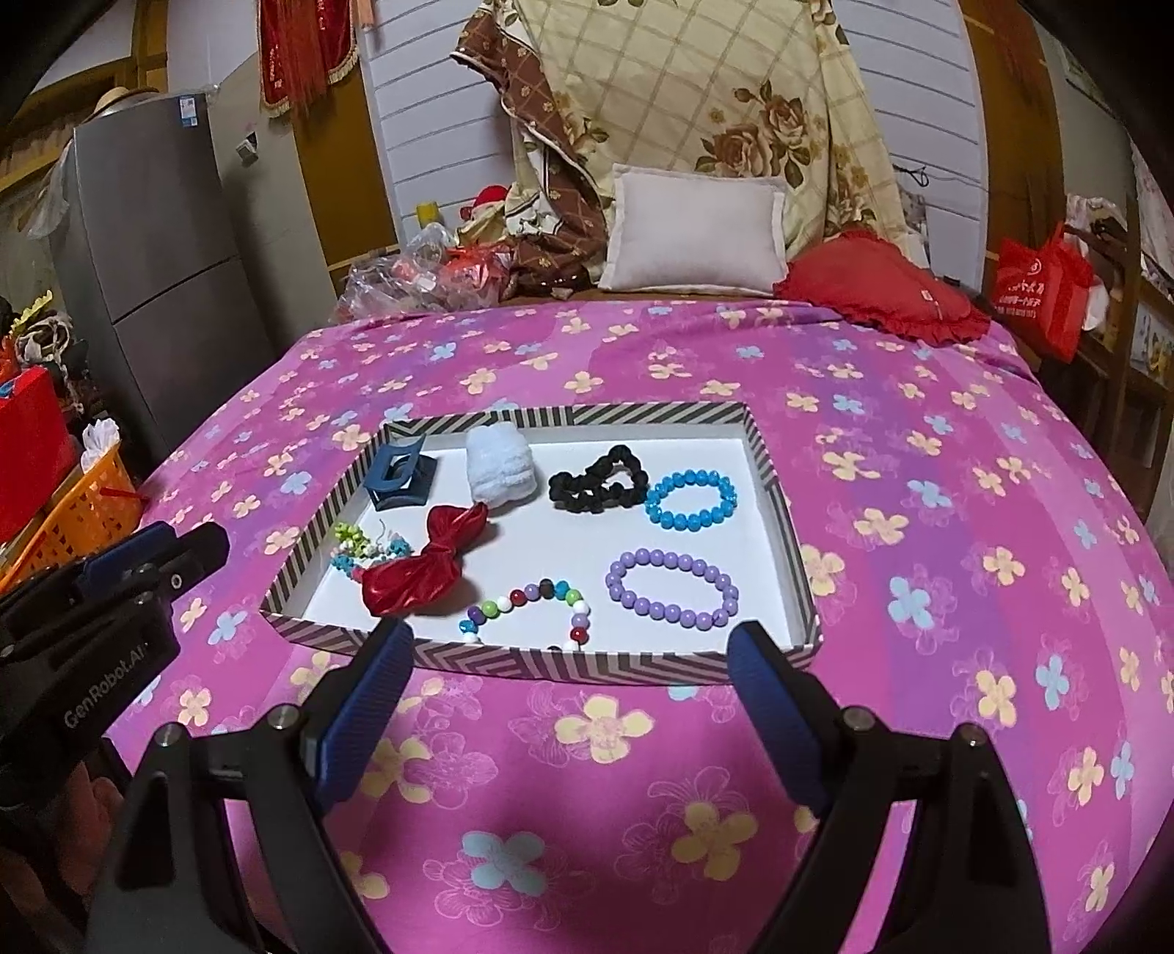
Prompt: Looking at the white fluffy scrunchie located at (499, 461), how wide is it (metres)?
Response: 0.048 metres

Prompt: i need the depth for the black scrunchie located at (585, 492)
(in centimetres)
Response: 31.5 centimetres

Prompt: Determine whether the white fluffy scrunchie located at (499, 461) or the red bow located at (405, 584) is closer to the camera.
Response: the red bow

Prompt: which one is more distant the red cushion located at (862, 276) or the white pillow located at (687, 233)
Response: the white pillow

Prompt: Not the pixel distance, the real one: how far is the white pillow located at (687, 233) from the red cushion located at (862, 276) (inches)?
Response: 15.3 inches

